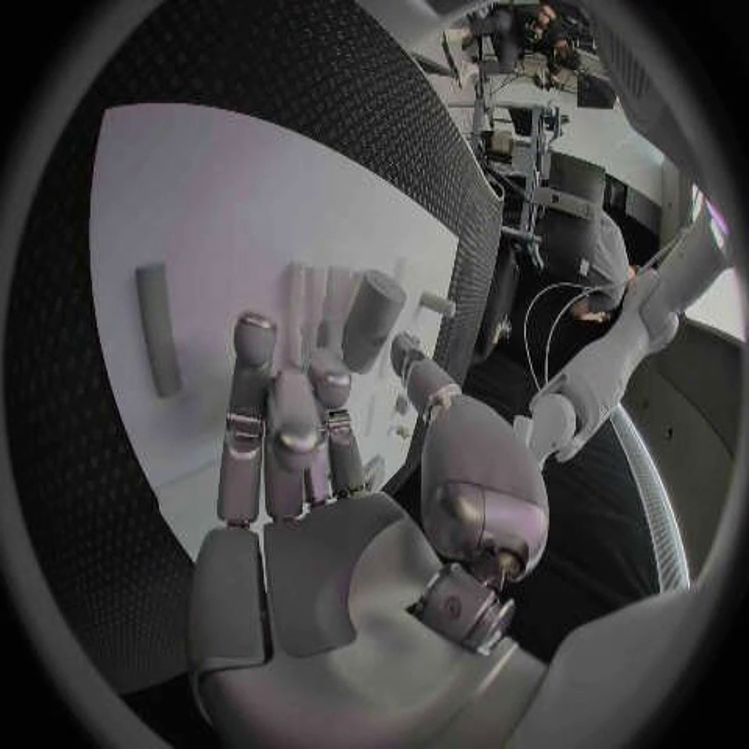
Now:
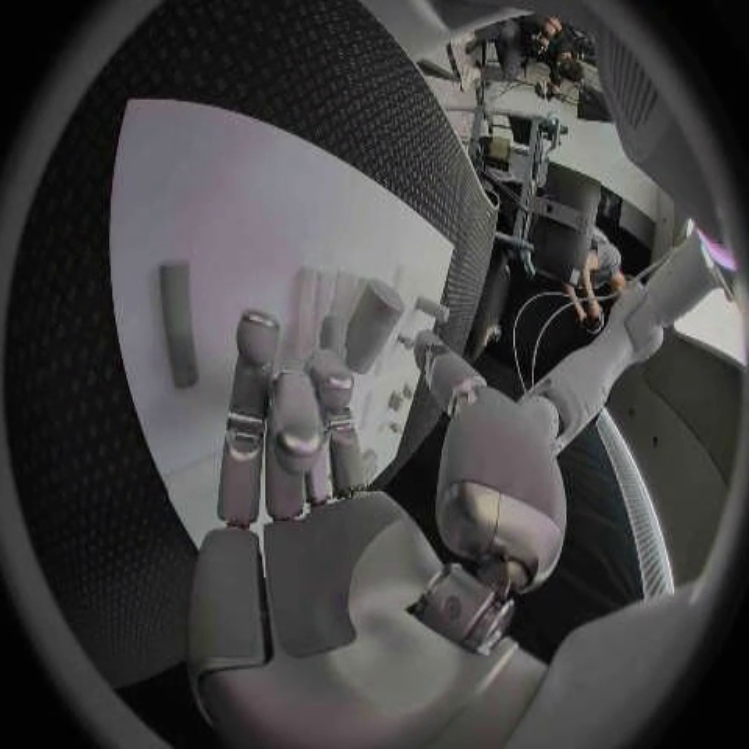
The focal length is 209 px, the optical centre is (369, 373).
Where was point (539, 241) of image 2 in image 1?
[546, 232]
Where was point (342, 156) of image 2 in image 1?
[332, 145]
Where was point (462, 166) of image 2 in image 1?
[463, 155]
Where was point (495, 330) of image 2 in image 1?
[505, 326]
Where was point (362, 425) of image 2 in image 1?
[367, 428]
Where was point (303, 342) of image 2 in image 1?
[296, 344]
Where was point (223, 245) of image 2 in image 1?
[205, 245]
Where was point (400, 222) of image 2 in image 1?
[399, 213]
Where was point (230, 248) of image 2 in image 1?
[211, 248]
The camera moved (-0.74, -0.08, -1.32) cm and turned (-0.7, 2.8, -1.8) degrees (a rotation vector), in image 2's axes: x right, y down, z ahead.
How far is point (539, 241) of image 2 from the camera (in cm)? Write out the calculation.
Match in image 1: (546, 232)
Lens distortion: too large to triangulate
Depth by eye ≈ 81.5 cm
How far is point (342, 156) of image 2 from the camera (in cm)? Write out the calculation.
Match in image 1: (332, 145)
Lens distortion: too large to triangulate
Depth by eye ≈ 11.7 cm
